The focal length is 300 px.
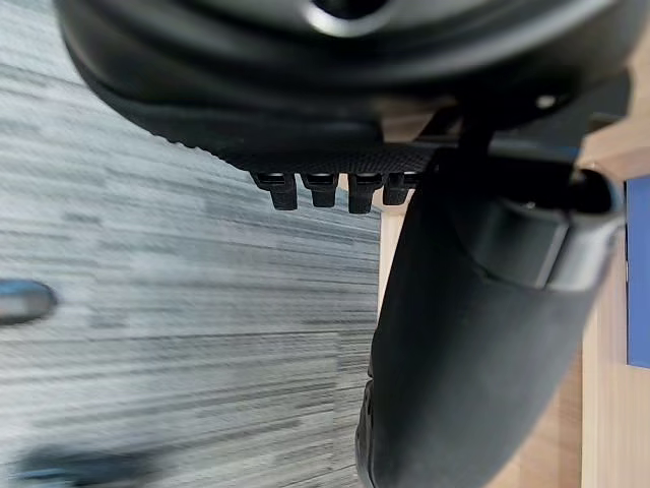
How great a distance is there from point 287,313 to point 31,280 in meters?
0.420

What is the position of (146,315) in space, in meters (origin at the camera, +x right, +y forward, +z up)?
(-0.333, 0.530, -0.098)

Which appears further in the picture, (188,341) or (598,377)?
(188,341)

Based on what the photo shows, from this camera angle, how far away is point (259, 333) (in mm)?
638

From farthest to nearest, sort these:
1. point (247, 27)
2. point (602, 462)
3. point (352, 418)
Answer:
point (352, 418) → point (602, 462) → point (247, 27)

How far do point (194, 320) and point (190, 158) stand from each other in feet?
1.004

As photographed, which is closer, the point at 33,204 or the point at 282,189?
the point at 282,189

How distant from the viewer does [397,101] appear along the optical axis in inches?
1.81

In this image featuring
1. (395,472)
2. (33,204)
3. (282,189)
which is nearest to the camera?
(395,472)

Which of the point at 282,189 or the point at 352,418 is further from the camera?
the point at 352,418

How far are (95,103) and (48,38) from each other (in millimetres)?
115

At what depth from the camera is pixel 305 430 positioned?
685 mm

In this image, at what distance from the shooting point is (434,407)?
5.2cm

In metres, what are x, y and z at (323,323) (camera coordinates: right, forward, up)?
(-0.035, 0.721, -0.153)

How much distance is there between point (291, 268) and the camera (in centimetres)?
68.3

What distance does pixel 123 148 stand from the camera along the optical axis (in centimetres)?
52.0

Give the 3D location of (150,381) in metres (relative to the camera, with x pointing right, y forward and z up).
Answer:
(-0.325, 0.529, -0.212)

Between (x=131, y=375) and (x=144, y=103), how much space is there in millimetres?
604

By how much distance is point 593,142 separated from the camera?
1.334 feet

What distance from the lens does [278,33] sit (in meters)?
0.038

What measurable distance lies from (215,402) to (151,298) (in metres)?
0.230

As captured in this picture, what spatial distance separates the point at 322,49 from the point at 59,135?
0.637 meters

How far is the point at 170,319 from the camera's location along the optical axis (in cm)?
54.9
